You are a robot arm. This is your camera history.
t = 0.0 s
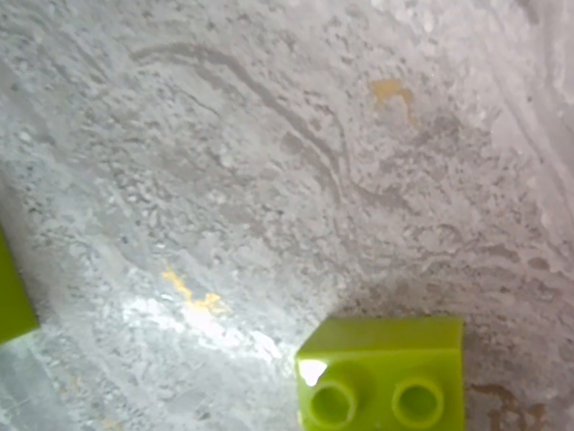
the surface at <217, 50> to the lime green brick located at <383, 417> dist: 8 centimetres
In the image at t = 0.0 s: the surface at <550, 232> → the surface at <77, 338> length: 11 centimetres
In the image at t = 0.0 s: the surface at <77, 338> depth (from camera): 14 centimetres
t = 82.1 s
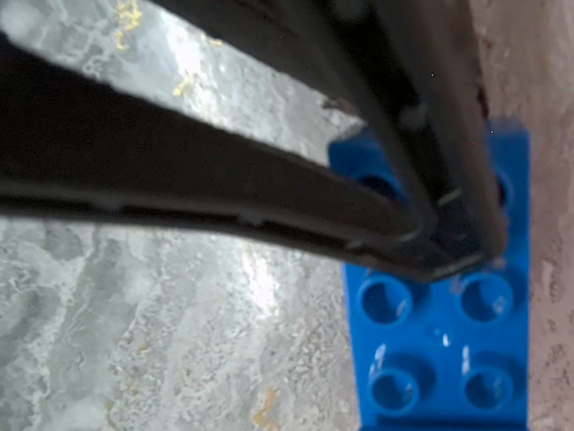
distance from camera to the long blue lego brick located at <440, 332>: 8 centimetres
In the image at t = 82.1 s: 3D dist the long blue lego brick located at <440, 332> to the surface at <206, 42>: 8 centimetres
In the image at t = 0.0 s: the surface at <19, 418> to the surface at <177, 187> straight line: 7 centimetres
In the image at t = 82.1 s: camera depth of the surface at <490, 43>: 10 centimetres
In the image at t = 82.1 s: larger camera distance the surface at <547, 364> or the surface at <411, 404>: the surface at <547, 364>
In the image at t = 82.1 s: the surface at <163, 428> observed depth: 16 centimetres
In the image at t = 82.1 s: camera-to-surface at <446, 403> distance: 8 centimetres
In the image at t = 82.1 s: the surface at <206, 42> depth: 12 centimetres
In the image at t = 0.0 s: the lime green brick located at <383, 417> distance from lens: 9 centimetres
